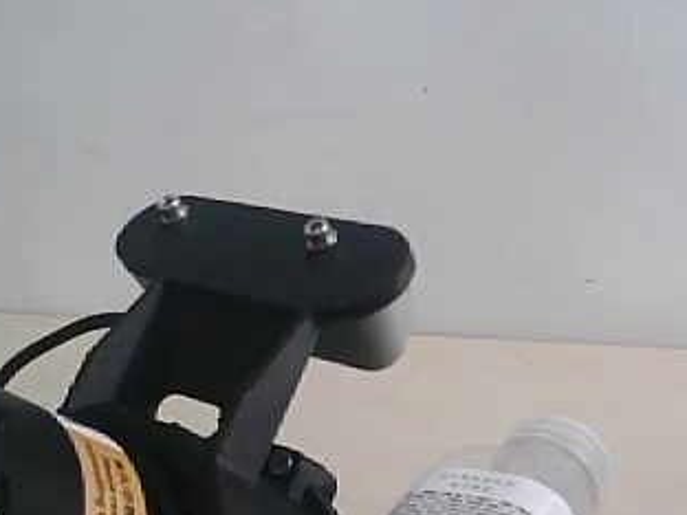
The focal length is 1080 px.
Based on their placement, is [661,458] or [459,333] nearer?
[661,458]

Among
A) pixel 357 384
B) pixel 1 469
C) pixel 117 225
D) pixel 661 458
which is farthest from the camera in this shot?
pixel 117 225

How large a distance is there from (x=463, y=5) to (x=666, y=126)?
0.132 meters

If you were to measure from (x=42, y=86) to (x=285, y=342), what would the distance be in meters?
0.532

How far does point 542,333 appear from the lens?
692 mm

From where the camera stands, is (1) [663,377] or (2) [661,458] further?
(1) [663,377]

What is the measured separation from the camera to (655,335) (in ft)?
2.186

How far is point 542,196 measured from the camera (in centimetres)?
64.9

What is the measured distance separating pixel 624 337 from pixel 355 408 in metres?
0.177

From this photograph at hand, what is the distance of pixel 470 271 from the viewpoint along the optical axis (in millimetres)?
688

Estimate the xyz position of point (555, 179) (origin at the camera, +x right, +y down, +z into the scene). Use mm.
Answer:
(126, -46, 641)

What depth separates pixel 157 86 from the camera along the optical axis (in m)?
0.701

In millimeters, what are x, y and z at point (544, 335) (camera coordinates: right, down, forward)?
(130, 50, 692)

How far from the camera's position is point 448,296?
702mm

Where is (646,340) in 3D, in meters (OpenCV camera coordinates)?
(0.189, 0.052, 0.669)

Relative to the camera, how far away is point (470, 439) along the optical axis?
0.597 meters

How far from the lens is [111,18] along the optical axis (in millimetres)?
689

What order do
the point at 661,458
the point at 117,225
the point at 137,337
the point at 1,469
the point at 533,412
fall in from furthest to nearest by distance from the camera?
the point at 117,225, the point at 533,412, the point at 661,458, the point at 137,337, the point at 1,469

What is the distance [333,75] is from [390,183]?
75 millimetres

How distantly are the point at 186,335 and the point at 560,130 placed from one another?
406mm

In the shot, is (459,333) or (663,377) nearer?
(663,377)

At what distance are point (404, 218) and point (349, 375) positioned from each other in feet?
0.344

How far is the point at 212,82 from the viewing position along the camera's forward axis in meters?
0.686
